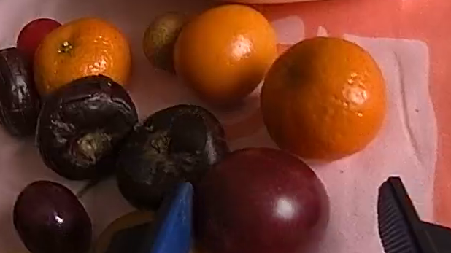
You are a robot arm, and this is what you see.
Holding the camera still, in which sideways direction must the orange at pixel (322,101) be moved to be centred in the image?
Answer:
Left.
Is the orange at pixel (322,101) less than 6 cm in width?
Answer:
Yes.
